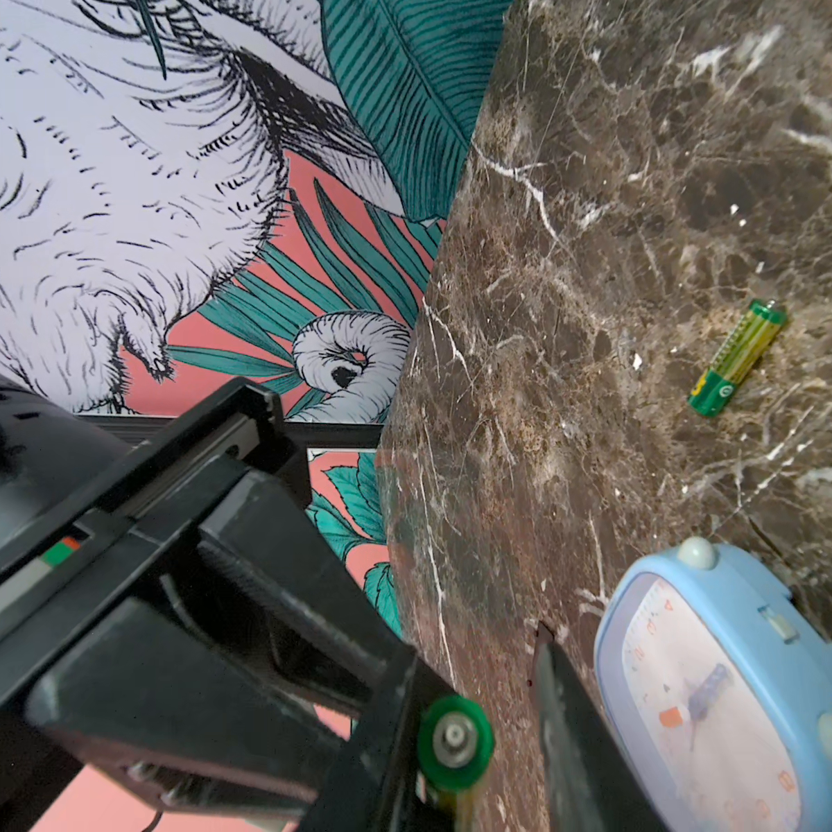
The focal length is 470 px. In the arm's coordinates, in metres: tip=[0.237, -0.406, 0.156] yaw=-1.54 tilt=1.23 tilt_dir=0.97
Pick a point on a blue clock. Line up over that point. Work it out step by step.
Blue clock: at (810, 758)
Going straight down, the gripper lands at: (477, 667)
Gap right in the picture ≈ 0.006 m
Gap up in the picture ≈ -0.034 m
Picture right, in the arm's axes = (cos(yaw), sin(yaw)) = (cos(-1.54), sin(-1.54)) = (0.031, -1.000)
Picture up, in the arm's axes = (-sin(yaw), cos(yaw)) = (1.000, 0.031)
Move = gap right × picture right + gap up × picture up = 0.006 × (0.031, -1.000) + (-0.034) × (1.000, 0.031) = (-0.034, -0.007) m
Target = tip + move = (0.237, -0.406) + (-0.034, -0.007) = (0.203, -0.413) m
Length of the move = √((-0.034)² + (-0.007)²) = 0.035 m
Lined up before the move (within 0.02 m)? 0.035 ≥ 0.02, so no
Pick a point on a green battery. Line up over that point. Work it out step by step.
Green battery: at (749, 339)
Going straight down, the gripper lands at: (477, 667)
Gap right in the picture ≈ -0.028 m, after correcting for the viewing angle (in raw pixels, the point is right of the landing spot)
Gap up in the picture ≈ 0.084 m
Picture right, in the arm's axes = (cos(yaw), sin(yaw)) = (cos(-1.54), sin(-1.54)) = (0.031, -1.000)
Picture up, in the arm's axes = (-sin(yaw), cos(yaw)) = (1.000, 0.031)
Move = gap right × picture right + gap up × picture up = -0.028 × (0.031, -1.000) + 0.084 × (1.000, 0.031) = (0.083, 0.031) m
Target = tip + move = (0.237, -0.406) + (0.083, 0.031) = (0.320, -0.375) m
Length of the move = √(0.083² + 0.031²) = 0.089 m
Lined up before the move (within 0.02 m)? 0.089 ≥ 0.02, so no
